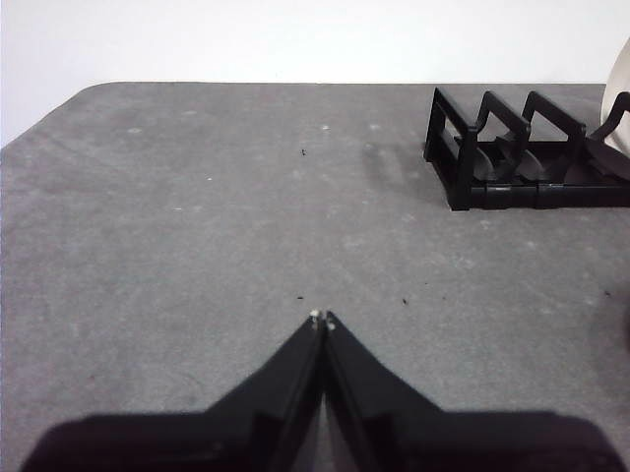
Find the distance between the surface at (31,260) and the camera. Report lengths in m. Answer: roughly 0.340 m
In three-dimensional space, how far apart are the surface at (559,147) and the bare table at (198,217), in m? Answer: roughly 0.395 m
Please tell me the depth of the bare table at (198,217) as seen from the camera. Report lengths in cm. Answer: roughly 39.4 cm
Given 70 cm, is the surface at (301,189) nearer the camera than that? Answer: yes
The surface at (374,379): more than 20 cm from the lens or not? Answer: no
